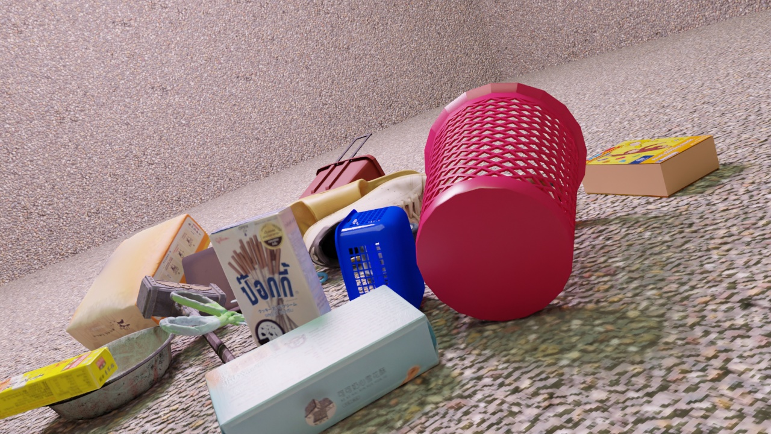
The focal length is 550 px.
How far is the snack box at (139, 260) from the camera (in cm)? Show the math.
Opposite edges: (185, 214), (96, 348)
Actual size ≈ 24.4 cm
Apparent size = √((185 - 96)² + (348 - 214)²) = 161 px
Depth = focal length × actual size / apparent size = 550 × 24.4 / 161 = 83.4 cm
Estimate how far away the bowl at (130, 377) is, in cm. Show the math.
Opposite edges: (67, 418), (159, 327)
Actual size ≈ 15.0 cm
Apparent size = √((159 - 67)² + (418 - 327)²) = 129 px
Depth = focal length × actual size / apparent size = 550 × 15.0 / 129 = 64.0 cm
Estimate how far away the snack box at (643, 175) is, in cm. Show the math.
Opposite edges: (585, 172), (719, 163)
Actual size ≈ 16.5 cm
Apparent size = √((719 - 585)² + (172 - 163)²) = 134 px
Depth = focal length × actual size / apparent size = 550 × 16.5 / 134 = 67.7 cm
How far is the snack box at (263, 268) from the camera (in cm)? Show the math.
Opposite edges: (249, 219), (294, 329)
Actual size ≈ 11.3 cm
Apparent size = √((294 - 249)² + (329 - 219)²) = 119 px
Depth = focal length × actual size / apparent size = 550 × 11.3 / 119 = 52.2 cm
